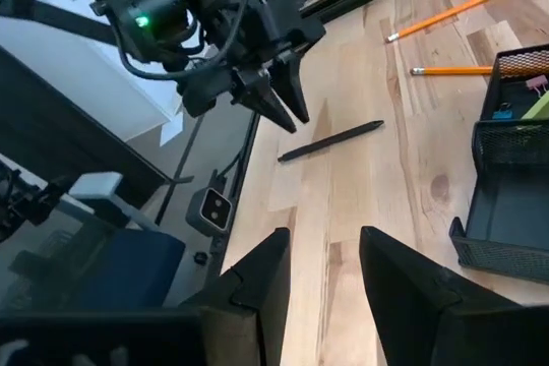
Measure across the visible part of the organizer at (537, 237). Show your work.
Actual size ~ 11.4 cm
Opposite edges: (533, 120), (533, 280)
Size in pixels = 280 - 120 = 160 px
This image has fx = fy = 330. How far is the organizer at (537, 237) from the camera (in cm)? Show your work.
Distance from the camera = focal length * actual size / size in pixels = 330 * 11.4 / 160 = 23.5 cm
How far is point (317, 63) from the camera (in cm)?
55.8
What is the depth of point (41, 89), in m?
1.769
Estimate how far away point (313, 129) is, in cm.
45.5
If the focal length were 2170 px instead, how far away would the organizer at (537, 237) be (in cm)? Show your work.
Distance from the camera = focal length * actual size / size in pixels = 2170 * 11.4 / 160 = 154.6 cm
